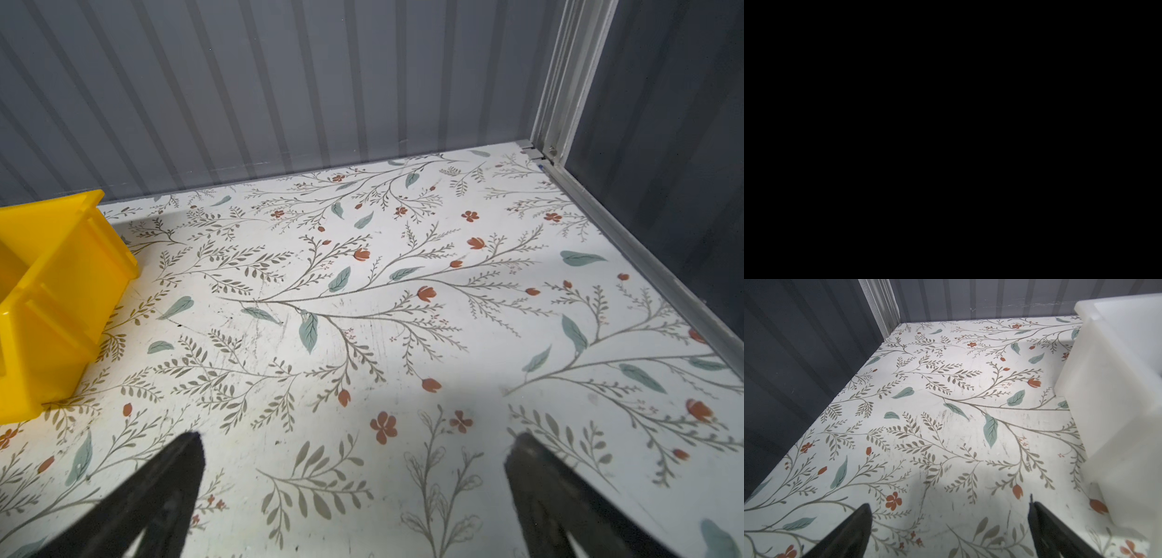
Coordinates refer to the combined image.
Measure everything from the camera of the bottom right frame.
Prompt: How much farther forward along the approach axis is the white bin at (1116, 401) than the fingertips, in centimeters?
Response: About 3.5 cm, forward only.

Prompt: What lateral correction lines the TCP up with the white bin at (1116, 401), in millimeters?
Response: 109 mm to the right, roughly.

